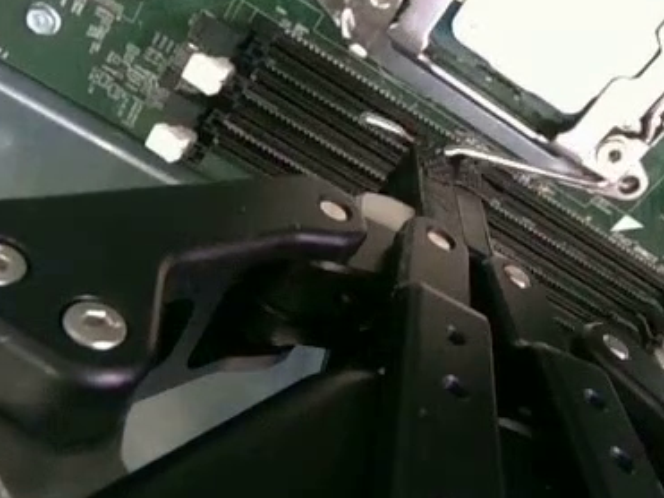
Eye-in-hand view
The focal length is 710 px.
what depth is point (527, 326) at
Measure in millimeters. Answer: 107
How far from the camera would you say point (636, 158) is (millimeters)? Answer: 173
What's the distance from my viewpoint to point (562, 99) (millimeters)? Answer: 164
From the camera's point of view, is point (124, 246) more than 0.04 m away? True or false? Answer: True
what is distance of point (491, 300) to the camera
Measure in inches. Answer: 4.5
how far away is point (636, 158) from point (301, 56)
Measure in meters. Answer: 0.087
